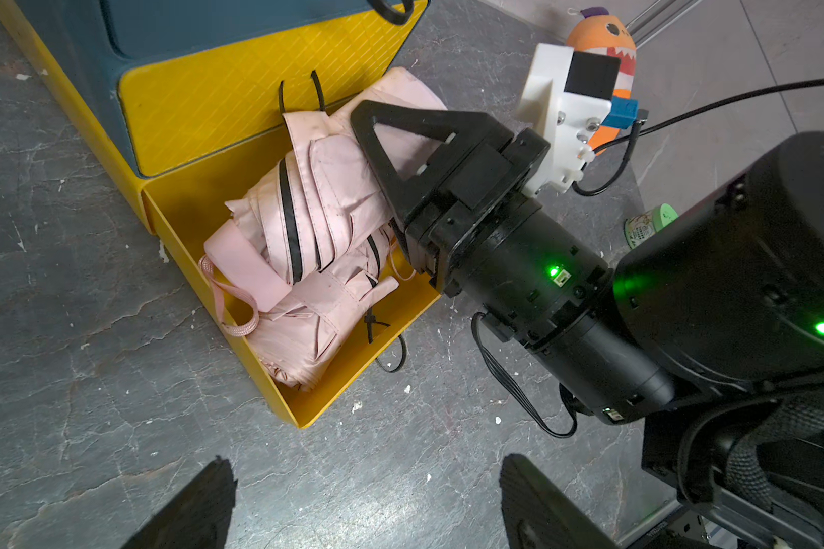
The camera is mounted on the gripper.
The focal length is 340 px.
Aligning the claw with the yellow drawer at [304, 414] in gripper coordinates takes 3.8 cm to the left and 6.8 cm down.
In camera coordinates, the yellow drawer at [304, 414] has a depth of 20.4 cm.
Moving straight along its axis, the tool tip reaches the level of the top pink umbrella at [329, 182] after 12.3 cm.
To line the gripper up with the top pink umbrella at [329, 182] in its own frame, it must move 5.4 cm up.
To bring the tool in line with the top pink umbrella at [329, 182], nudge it left.
